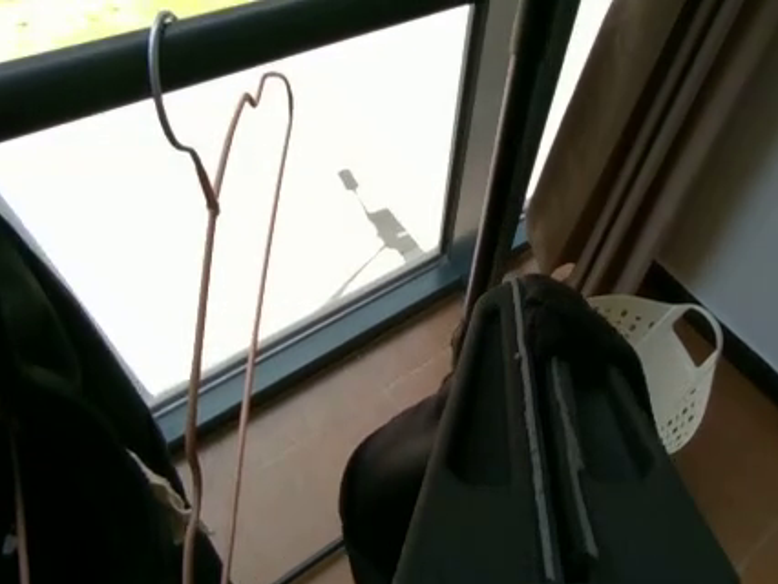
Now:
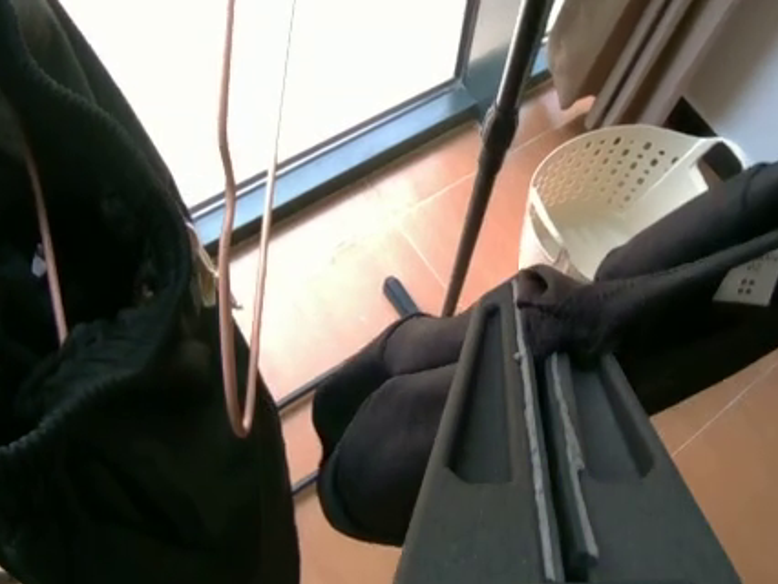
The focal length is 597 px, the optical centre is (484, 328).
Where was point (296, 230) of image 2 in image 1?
[281, 411]
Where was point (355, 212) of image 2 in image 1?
[345, 386]
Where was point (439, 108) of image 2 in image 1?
[425, 283]
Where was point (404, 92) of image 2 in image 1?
[392, 270]
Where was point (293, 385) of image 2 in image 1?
[277, 572]
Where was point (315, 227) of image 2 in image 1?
[305, 403]
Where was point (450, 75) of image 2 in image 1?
[436, 252]
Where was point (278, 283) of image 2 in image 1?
[266, 463]
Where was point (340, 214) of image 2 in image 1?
[330, 389]
